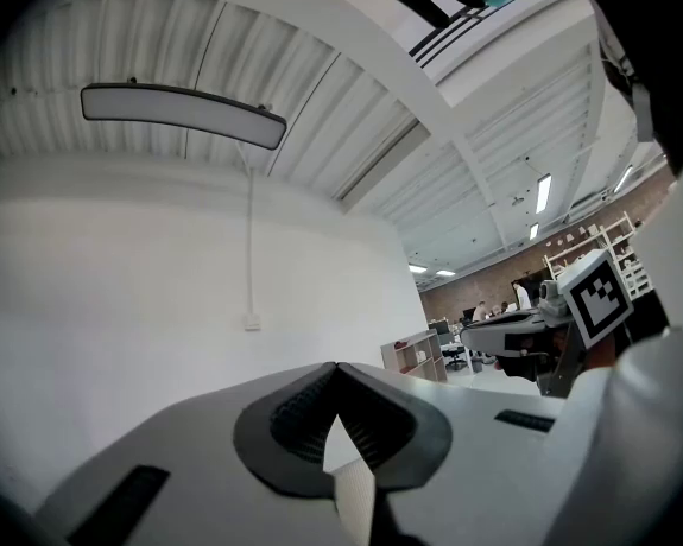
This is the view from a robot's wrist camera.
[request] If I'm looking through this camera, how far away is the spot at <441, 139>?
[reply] 112 cm
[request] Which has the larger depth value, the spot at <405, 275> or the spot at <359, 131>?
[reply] the spot at <405, 275>
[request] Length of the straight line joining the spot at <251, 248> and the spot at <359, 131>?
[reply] 121 cm
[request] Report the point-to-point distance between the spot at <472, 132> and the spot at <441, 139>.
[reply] 47 cm
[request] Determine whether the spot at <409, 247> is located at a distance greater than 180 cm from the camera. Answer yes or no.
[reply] yes
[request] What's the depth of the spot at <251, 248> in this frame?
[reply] 107 cm
